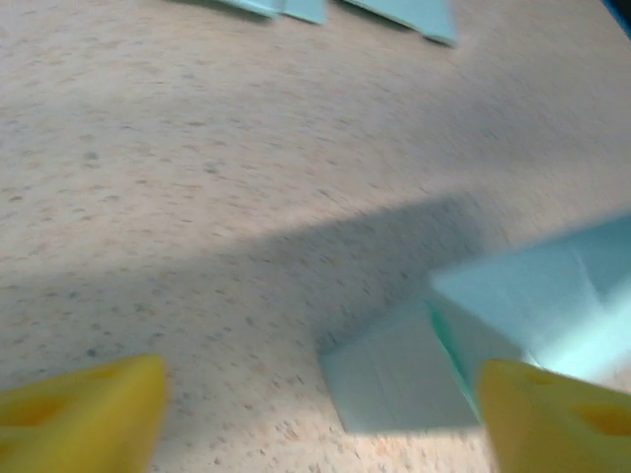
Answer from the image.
What's the as-the-crow-flies distance from the point at 103,123 to the point at 517,371 in m?
0.233
I need to know: is the point at 170,304 nearer the camera than the point at 628,116 is?
yes
Between the point at 508,453 and the point at 470,369, which is nearer the lens?
point at 508,453
Find the distance between the point at 400,234 and the camera. In m, please.
0.260
How much distance separates the camera from the point at 103,123 in m?
0.218
From the camera's point of view, is the point at 517,371 more than 0.04 m away?
yes
